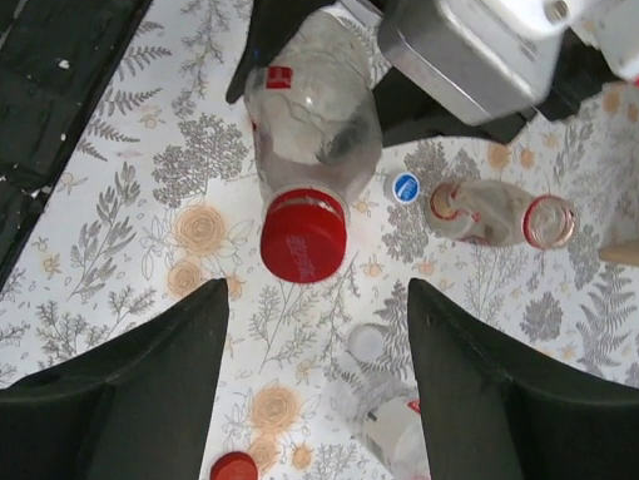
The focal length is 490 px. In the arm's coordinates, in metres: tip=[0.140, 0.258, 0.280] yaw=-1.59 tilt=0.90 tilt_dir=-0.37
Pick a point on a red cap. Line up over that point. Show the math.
Red cap: pixel (302, 234)
Spot straight below the gripper: (289, 279)
Gap right in the picture ≈ 0.001 m
Gap up in the picture ≈ 0.016 m
Picture right, in the arm's axes = (cos(yaw), sin(yaw)) = (cos(-1.59), sin(-1.59)) = (-0.019, -1.000)
Picture up, in the arm's axes = (-sin(yaw), cos(yaw)) = (1.000, -0.019)
Move = gap right × picture right + gap up × picture up = 0.001 × (-0.019, -1.000) + 0.016 × (1.000, -0.019) = (0.016, -0.001) m
Goal = tip + move = (0.140, 0.258) + (0.016, -0.001) = (0.156, 0.257) m
Length of the move = √(0.016² + (-0.001)²) = 0.016 m
Already lined up (within 0.02 m)? 0.016 < 0.02, so yes
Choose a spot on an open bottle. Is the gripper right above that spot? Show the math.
Open bottle: pixel (390, 421)
Spot straight below the gripper: (289, 279)
Gap right in the picture ≈ 0.140 m
Gap up in the picture ≈ -0.142 m
Picture right, in the arm's axes = (cos(yaw), sin(yaw)) = (cos(-1.59), sin(-1.59)) = (-0.019, -1.000)
Picture up, in the arm's axes = (-sin(yaw), cos(yaw)) = (1.000, -0.019)
Move = gap right × picture right + gap up × picture up = 0.140 × (-0.019, -1.000) + (-0.142) × (1.000, -0.019) = (-0.145, -0.137) m
Goal = tip + move = (0.140, 0.258) + (-0.145, -0.137) = (-0.005, 0.121) m
Length of the move = √((-0.145)² + (-0.137)²) = 0.199 m
Lined up (within 0.02 m)? 0.199 ≥ 0.02, so no
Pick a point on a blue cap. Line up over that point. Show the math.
Blue cap: pixel (406, 186)
Spot straight below the gripper: (289, 279)
Gap right in the picture ≈ 0.192 m
Gap up in the picture ≈ 0.043 m
Picture right, in the arm's axes = (cos(yaw), sin(yaw)) = (cos(-1.59), sin(-1.59)) = (-0.019, -1.000)
Picture up, in the arm's axes = (-sin(yaw), cos(yaw)) = (1.000, -0.019)
Move = gap right × picture right + gap up × picture up = 0.192 × (-0.019, -1.000) + 0.043 × (1.000, -0.019) = (0.039, -0.193) m
Goal = tip + move = (0.140, 0.258) + (0.039, -0.193) = (0.179, 0.065) m
Length of the move = √(0.039² + (-0.193)²) = 0.197 m
Already lined up (within 0.02 m)? 0.197 ≥ 0.02, so no
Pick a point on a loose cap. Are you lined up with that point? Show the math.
Loose cap: pixel (233, 475)
Spot straight below the gripper: (289, 279)
Gap right in the picture ≈ 0.034 m (measured parallel to the ground, though from here the point appears left of the landing spot)
Gap up in the picture ≈ -0.201 m
Picture right, in the arm's axes = (cos(yaw), sin(yaw)) = (cos(-1.59), sin(-1.59)) = (-0.019, -1.000)
Picture up, in the arm's axes = (-sin(yaw), cos(yaw)) = (1.000, -0.019)
Move = gap right × picture right + gap up × picture up = 0.034 × (-0.019, -1.000) + (-0.201) × (1.000, -0.019) = (-0.202, -0.030) m
Goal = tip + move = (0.140, 0.258) + (-0.202, -0.030) = (-0.062, 0.228) m
Length of the move = √((-0.202)² + (-0.030)²) = 0.204 m
Lined up (within 0.02 m)? 0.204 ≥ 0.02, so no
